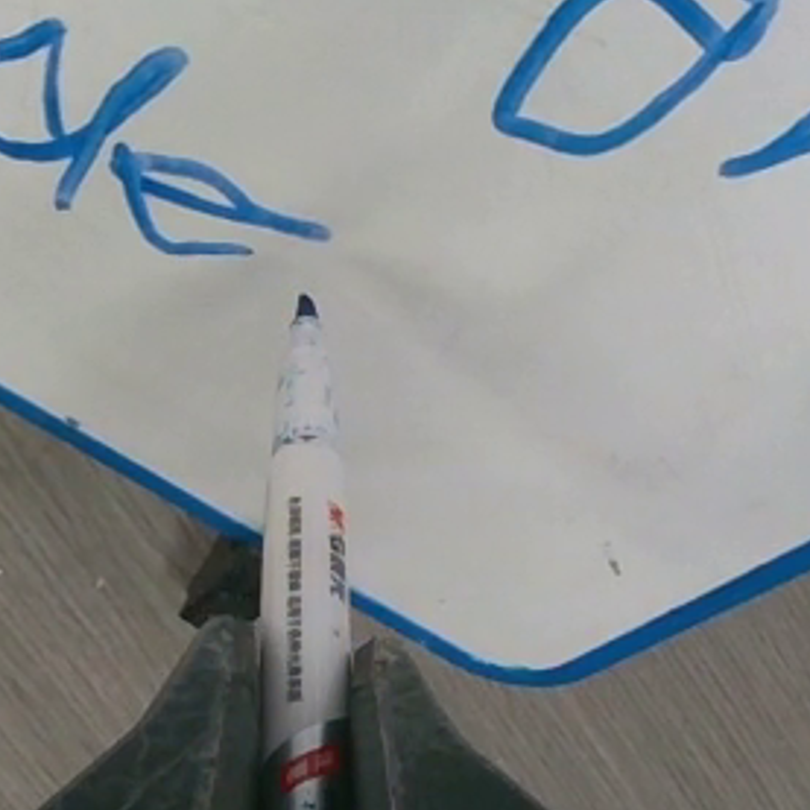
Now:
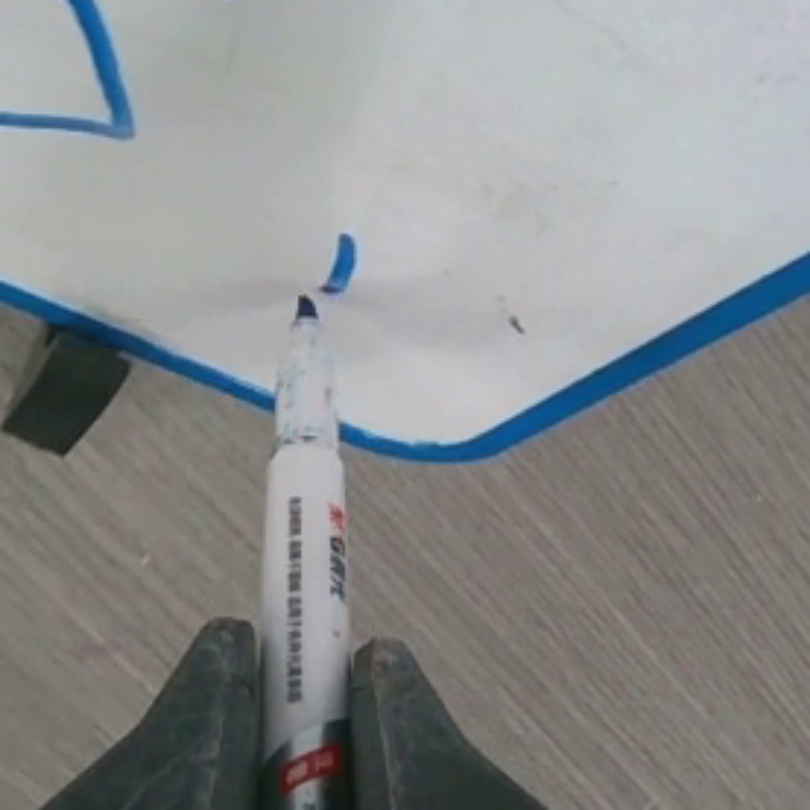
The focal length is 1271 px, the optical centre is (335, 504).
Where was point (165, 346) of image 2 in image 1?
hidden
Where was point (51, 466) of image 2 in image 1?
hidden
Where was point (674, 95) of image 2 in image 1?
[759, 399]
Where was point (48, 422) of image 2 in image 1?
[220, 612]
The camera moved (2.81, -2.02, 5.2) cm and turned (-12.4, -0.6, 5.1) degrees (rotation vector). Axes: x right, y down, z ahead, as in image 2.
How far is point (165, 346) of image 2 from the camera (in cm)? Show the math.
Match in image 1: hidden, so can't triangulate
Depth ≈ 21.7 cm
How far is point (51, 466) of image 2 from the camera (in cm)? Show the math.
Match in image 1: hidden, so can't triangulate
Depth ≈ 25.0 cm
